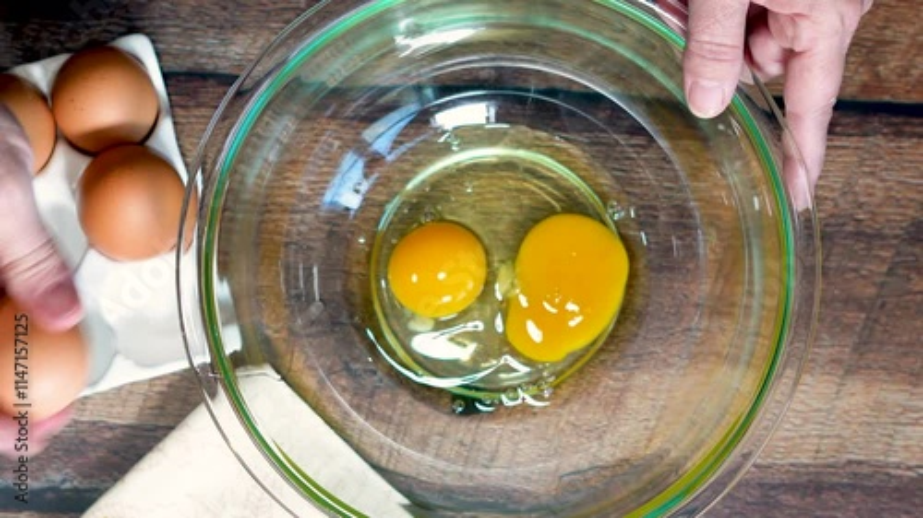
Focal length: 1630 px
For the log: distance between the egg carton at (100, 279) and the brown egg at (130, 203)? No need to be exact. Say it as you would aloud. Four centimetres.
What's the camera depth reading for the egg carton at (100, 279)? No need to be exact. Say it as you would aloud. Sixty-five centimetres.
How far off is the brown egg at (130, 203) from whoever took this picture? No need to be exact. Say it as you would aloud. Sixty-three centimetres.
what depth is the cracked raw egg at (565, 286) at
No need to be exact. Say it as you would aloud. Sixty-four centimetres.
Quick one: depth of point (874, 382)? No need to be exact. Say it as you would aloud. Sixty-five centimetres.
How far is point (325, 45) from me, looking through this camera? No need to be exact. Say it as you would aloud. Sixty-two centimetres.
